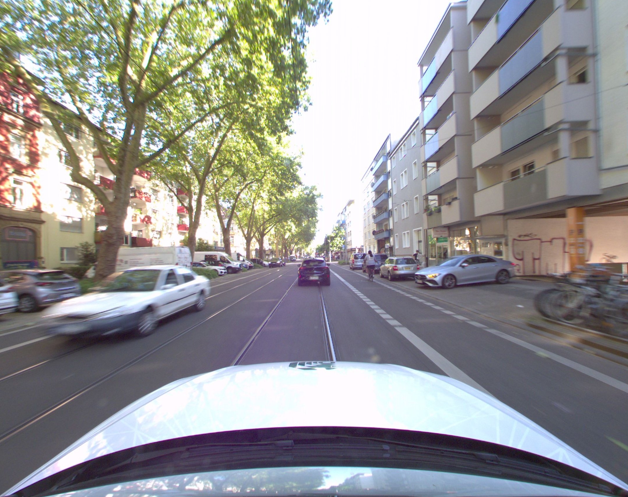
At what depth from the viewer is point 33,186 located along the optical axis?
21.2 meters

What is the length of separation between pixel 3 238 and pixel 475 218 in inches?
1255

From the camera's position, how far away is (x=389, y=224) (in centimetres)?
4042

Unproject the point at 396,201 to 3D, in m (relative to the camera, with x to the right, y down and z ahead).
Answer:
(10.44, -5.77, 36.12)

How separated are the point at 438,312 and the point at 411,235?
24408 mm

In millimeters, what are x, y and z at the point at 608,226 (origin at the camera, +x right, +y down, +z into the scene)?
(16354, -1214, 16105)

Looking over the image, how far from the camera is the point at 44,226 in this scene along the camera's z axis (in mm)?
21913

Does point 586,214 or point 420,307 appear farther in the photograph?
point 586,214

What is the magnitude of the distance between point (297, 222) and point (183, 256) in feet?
114

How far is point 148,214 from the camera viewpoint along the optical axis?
36.1 meters

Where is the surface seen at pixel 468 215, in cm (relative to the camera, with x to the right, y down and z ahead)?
(999, -210, 1862)

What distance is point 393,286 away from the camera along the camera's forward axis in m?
14.4

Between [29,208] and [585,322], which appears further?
[29,208]

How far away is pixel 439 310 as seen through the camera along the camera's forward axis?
8.13 m

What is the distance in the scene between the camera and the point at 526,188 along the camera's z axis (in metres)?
12.7

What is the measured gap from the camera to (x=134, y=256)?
53.3ft

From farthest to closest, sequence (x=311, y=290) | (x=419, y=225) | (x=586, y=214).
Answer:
(x=419, y=225)
(x=586, y=214)
(x=311, y=290)

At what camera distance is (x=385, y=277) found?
19594mm

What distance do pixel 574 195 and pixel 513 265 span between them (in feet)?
11.8

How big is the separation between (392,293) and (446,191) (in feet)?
49.1

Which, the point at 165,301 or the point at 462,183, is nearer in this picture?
the point at 165,301

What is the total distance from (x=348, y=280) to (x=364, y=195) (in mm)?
44991

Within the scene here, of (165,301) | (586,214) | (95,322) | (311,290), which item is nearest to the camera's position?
(95,322)
